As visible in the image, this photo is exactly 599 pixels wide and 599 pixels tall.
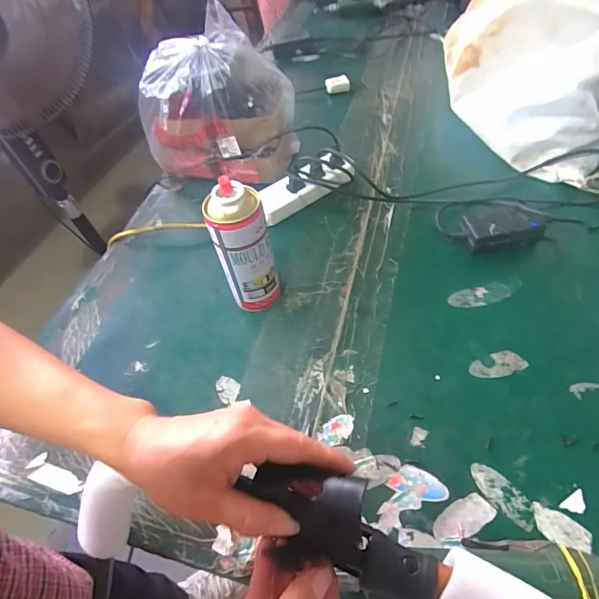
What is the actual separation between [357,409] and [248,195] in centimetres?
26.3

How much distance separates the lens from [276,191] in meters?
0.64

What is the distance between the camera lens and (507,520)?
1.184 ft

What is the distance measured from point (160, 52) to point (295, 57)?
0.50 m

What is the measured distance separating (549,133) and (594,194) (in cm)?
11.2

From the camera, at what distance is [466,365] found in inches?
18.05

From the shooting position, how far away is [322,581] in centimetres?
25.5

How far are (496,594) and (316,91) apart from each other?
0.89 m

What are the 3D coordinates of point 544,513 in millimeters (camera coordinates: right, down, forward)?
(221, 193, 361)

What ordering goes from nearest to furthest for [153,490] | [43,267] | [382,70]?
[153,490], [382,70], [43,267]

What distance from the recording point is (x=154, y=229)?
0.61 metres

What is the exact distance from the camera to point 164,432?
268mm

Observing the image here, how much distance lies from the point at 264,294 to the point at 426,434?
0.811 ft

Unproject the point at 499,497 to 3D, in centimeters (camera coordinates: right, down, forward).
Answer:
(18.7, 18.5, 37.4)

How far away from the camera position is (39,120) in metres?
0.94

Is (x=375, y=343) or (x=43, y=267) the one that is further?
(x=43, y=267)

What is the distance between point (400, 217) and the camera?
0.62 meters

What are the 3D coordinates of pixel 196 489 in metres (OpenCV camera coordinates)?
(-0.064, 0.117, 0.247)

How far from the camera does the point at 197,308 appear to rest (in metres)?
0.54

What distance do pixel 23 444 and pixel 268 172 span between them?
506mm

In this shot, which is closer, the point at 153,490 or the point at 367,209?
the point at 153,490

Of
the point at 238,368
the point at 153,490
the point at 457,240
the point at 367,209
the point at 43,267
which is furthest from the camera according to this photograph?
the point at 43,267

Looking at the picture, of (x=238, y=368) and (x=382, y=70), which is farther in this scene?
(x=382, y=70)
